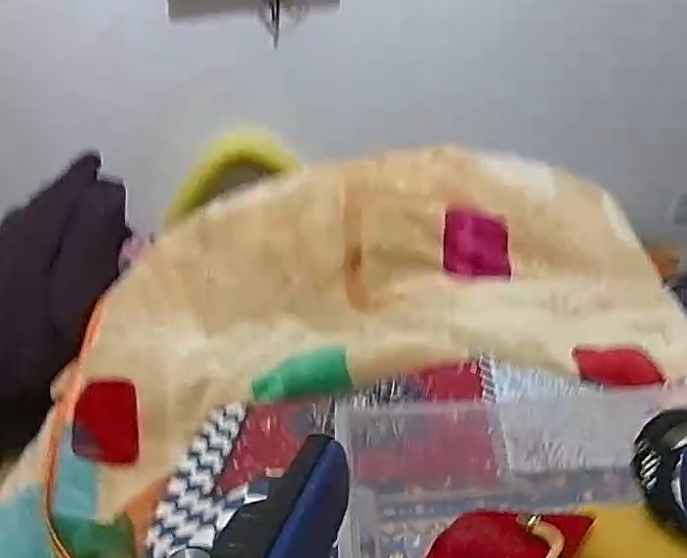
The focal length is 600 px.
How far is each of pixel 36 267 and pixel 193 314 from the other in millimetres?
250

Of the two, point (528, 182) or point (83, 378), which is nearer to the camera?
point (83, 378)

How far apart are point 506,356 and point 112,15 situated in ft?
4.223

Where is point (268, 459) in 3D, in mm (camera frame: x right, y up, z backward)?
(-57, -124, -406)

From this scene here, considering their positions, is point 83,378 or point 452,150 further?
point 452,150

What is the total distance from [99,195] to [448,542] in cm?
81.1

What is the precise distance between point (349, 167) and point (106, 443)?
0.448 m

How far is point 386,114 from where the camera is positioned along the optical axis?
147.4 centimetres

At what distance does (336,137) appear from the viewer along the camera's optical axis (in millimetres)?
1493

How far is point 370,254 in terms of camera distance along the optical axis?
0.688m

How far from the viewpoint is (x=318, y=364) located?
0.554m

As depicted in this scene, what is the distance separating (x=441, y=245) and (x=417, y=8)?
91.1cm

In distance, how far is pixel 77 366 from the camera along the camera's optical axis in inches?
25.23

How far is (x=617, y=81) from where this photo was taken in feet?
4.785

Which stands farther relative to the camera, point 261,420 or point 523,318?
point 523,318

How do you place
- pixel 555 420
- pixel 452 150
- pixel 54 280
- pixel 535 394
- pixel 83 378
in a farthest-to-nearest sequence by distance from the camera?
pixel 452 150 > pixel 54 280 > pixel 83 378 > pixel 535 394 > pixel 555 420

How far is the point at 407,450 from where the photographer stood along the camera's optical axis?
314 millimetres

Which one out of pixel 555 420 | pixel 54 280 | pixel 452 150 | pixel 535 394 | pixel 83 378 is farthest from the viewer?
pixel 452 150

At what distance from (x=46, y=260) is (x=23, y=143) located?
89.3cm

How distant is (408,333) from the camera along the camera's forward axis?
57.0 cm

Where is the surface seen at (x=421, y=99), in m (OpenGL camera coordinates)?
(0.182, 0.453, -1.461)

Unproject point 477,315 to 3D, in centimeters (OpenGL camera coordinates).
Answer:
(13.6, -3.7, -60.3)

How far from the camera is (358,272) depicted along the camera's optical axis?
68.2 centimetres
